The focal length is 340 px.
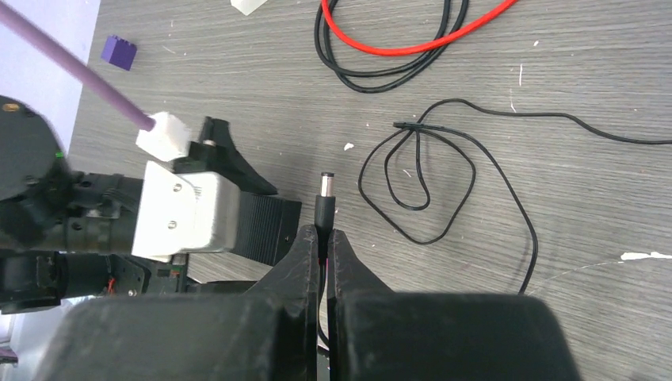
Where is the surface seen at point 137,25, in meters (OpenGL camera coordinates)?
(-0.315, 0.273, -0.549)

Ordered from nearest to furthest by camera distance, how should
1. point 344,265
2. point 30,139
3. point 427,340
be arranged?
1. point 427,340
2. point 344,265
3. point 30,139

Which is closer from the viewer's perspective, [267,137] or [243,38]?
[267,137]

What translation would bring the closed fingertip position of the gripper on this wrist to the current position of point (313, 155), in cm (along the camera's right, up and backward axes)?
(-1.6, 5.8, -20.2)

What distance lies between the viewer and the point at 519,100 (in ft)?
0.850

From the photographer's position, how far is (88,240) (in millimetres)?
223

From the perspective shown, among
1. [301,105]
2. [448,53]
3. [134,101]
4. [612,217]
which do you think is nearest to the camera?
[612,217]

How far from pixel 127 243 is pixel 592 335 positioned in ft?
1.042

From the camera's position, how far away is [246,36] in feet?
1.366

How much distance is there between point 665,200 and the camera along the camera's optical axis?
0.212 meters

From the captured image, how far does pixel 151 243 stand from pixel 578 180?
27.2 centimetres

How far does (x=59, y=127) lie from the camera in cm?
68.4

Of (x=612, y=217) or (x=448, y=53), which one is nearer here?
(x=612, y=217)

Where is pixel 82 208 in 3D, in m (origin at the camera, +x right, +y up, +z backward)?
(-0.162, -0.009, -0.220)

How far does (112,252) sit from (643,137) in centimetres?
36.3

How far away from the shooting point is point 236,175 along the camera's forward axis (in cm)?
29.8

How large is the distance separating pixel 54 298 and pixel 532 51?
0.574 meters

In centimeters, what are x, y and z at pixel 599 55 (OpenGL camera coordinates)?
(18.6, 9.7, -23.6)

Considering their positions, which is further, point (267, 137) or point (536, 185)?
point (267, 137)

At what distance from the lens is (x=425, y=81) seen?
0.977ft

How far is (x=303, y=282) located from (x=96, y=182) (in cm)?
21.0

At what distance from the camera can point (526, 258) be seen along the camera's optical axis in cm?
24.7

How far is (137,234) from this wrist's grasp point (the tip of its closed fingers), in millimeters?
102

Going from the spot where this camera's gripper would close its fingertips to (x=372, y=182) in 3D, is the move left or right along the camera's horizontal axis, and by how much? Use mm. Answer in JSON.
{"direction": "right", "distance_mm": 40}

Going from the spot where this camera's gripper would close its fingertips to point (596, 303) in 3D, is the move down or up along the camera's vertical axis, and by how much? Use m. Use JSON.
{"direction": "down", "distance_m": 0.054}

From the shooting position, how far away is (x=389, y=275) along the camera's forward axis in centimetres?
29.8

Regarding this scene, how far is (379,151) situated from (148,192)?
0.198m
